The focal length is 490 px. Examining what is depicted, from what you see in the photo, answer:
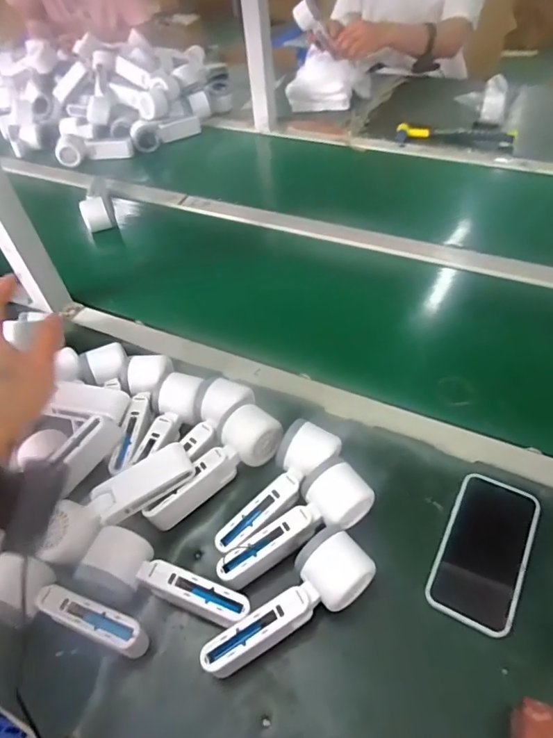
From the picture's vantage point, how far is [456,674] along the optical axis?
41.8cm

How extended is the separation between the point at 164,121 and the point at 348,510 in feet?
3.302

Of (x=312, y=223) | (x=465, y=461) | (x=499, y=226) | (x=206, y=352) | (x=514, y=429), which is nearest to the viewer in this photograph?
(x=465, y=461)

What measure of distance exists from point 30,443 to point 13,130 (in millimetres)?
954

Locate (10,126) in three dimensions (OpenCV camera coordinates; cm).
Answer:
(-61.5, -56.2, 114.2)

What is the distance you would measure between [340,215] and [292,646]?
98.3cm

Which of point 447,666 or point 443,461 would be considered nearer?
point 447,666

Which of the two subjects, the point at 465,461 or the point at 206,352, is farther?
the point at 206,352

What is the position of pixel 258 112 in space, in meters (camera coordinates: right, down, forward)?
(-0.040, -0.576, 1.110)

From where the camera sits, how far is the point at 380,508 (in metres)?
0.508

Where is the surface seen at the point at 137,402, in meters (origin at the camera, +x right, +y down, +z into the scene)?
(-0.163, 0.040, 0.582)

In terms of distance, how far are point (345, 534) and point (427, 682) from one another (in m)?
0.135

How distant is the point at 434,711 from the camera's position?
405mm

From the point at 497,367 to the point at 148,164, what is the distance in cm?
90.3

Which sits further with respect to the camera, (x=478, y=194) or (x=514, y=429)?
(x=478, y=194)

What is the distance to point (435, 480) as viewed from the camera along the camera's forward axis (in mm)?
525

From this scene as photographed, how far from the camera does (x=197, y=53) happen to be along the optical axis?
137.6 cm

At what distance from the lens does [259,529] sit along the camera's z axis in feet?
1.566

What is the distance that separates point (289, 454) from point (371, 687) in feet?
0.716

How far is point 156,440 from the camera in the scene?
54.8 cm

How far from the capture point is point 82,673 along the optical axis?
0.447 meters

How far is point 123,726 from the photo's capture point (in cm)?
40.0

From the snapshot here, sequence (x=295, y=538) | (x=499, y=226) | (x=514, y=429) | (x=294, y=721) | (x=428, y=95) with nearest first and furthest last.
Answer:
(x=294, y=721), (x=295, y=538), (x=514, y=429), (x=499, y=226), (x=428, y=95)
